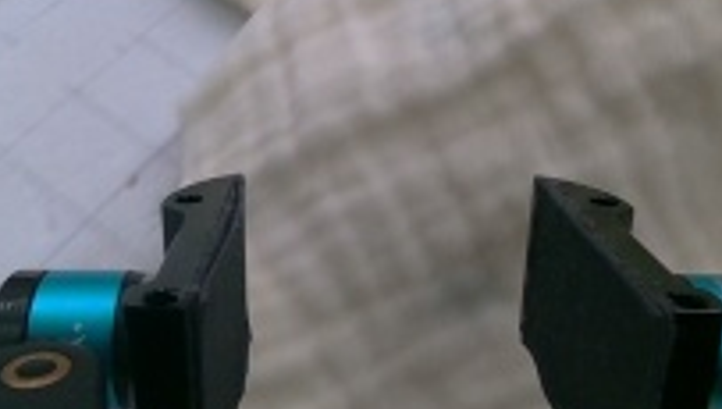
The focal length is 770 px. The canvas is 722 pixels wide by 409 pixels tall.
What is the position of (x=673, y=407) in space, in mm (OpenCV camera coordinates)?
(28, 18, 71)

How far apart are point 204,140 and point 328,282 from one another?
0.042 m

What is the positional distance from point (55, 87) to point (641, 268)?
12.5cm

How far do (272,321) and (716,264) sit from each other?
79mm

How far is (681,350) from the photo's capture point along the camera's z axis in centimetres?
7.1

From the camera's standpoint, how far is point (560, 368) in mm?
91

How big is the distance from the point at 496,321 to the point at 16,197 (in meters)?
0.092

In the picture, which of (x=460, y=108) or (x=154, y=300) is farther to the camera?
(x=460, y=108)

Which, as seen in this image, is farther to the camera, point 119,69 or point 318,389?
point 119,69

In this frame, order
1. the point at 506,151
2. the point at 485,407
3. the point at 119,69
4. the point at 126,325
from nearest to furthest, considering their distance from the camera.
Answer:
1. the point at 126,325
2. the point at 485,407
3. the point at 506,151
4. the point at 119,69

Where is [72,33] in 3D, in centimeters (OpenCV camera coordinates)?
(-6.4, -3.8, 16.5)

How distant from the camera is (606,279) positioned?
3.25 inches

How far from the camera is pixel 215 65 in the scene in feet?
0.529

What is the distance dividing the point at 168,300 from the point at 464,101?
8.3cm

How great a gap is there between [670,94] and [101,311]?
11.2 centimetres

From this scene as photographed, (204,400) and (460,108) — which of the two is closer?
(204,400)

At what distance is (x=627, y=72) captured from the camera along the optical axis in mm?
145

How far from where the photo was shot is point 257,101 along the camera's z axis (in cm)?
14.8

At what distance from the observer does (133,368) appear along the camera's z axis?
0.239 ft

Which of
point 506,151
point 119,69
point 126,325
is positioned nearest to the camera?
point 126,325

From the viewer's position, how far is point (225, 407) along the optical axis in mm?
83

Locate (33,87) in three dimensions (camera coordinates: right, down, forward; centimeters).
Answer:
(-6.9, -2.5, 15.7)

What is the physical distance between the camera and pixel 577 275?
0.293 feet
